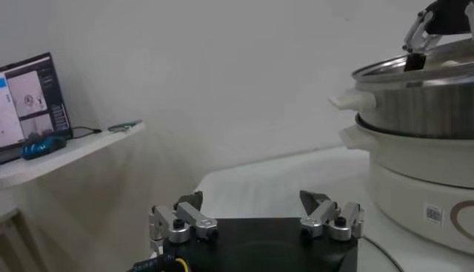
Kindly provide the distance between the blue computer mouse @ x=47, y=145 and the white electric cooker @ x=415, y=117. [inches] They're about 24.5 inches apart.
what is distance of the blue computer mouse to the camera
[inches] Maybe 19.3 inches.
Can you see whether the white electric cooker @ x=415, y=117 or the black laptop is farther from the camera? The black laptop lies farther out.
